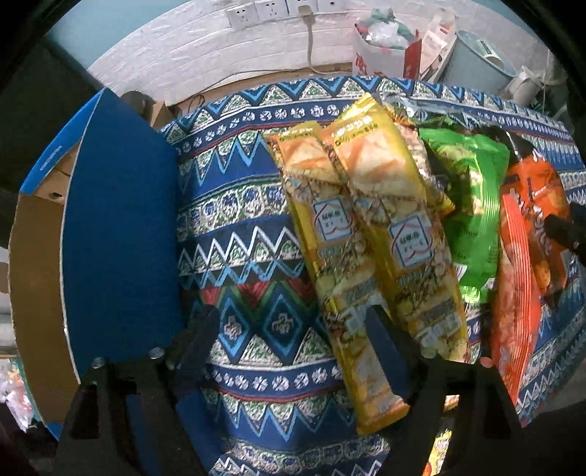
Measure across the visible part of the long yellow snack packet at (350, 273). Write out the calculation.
Physical size ≈ 3.4 cm
Opposite edges: (314, 285), (374, 266)
Size in pixels = √((374 − 314)² + (285 − 266)²) = 63 px
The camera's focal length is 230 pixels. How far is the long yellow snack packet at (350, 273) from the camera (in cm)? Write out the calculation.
Distance = focal length × physical size ÷ size in pixels = 230 × 3.4 ÷ 63 = 12.4 cm
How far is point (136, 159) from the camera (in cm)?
12.5
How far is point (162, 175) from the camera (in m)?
0.160
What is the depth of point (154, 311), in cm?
12.9
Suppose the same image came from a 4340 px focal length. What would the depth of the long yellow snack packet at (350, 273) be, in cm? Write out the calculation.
Distance = focal length × physical size ÷ size in pixels = 4340 × 3.4 ÷ 63 = 234.2 cm
